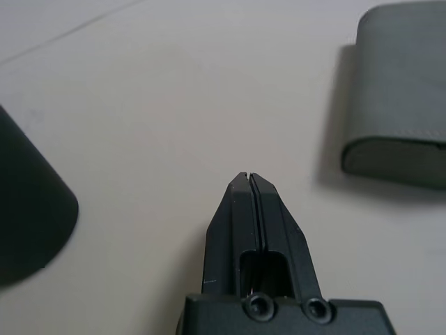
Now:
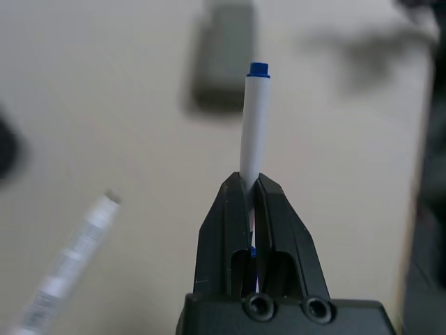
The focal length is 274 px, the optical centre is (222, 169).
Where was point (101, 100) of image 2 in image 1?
[172, 148]
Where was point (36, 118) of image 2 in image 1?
[86, 173]
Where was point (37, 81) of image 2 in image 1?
[103, 121]
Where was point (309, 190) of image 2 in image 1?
out of view
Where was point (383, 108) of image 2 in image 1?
out of view
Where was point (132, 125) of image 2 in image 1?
[211, 191]
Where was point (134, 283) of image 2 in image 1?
out of view
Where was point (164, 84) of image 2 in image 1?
[269, 123]
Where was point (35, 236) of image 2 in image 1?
out of view
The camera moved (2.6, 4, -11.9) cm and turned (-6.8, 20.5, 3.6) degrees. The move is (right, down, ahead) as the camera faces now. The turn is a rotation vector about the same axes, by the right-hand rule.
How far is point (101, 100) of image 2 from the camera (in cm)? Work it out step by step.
Match in image 1: (172, 148)
Lens distortion: small
Without the rotation = (172, 148) rotated by (6.8, -20.5, -3.6) degrees = (54, 116)
Shift in x = 54 − 101 = -47 px
Pixels from centre = 54 − 222 = -168 px
Depth = (focal length × move right − pixels from centre × move ahead) / shift = (274 × 2.6 − (-168) × (-11.9)) / (-47) = (712.4 − 1999.2) / (-47) = -1286.8 / (-47) = 27.4 cm
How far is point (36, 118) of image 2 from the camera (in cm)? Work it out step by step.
Match in image 1: (86, 173)
Lens distortion: small
Without the rotation = (86, 173) rotated by (6.8, -20.5, -3.6) degrees = (-72, 151)
Shift in x = -72 − 36 = -108 px
Pixels from centre = -72 − 222 = -294 px
Depth = (focal length × move right − pixels from centre × move ahead) / shift = (274 × 2.6 − (-294) × (-11.9)) / (-108) = (712.4 − 3498.6) / (-108) = -2786.2 / (-108) = 25.8 cm
